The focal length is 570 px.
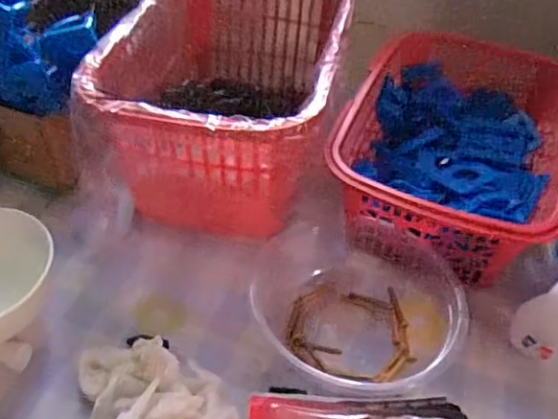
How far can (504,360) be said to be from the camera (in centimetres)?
34.0

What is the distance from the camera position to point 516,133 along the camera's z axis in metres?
0.432

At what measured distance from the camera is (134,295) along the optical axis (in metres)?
0.369

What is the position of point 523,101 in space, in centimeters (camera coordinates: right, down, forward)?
(19.0, -8.4, 44.6)

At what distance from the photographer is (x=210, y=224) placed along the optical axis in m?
0.374

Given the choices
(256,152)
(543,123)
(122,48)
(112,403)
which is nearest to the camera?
(112,403)

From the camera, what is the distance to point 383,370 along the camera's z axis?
1.076 ft

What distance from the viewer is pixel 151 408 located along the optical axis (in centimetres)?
28.5

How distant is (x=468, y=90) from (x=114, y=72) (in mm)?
275

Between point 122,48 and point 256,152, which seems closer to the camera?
point 256,152

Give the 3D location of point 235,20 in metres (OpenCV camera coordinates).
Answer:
(-0.038, -0.166, 0.497)

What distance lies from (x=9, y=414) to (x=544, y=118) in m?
0.404

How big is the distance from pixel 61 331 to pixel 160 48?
222mm

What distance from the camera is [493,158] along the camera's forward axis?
1.395ft

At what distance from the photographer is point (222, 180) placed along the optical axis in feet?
1.170

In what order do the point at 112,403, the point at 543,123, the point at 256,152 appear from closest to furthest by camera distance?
the point at 112,403
the point at 256,152
the point at 543,123

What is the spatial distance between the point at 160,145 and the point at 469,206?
8.35 inches

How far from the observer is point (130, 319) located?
0.352m

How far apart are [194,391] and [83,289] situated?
0.385 ft

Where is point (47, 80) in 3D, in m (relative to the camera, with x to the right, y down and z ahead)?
(-0.156, -0.087, 0.381)

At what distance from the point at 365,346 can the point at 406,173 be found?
0.142 meters

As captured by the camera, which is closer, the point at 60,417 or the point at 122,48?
the point at 60,417

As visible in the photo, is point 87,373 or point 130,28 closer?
point 87,373
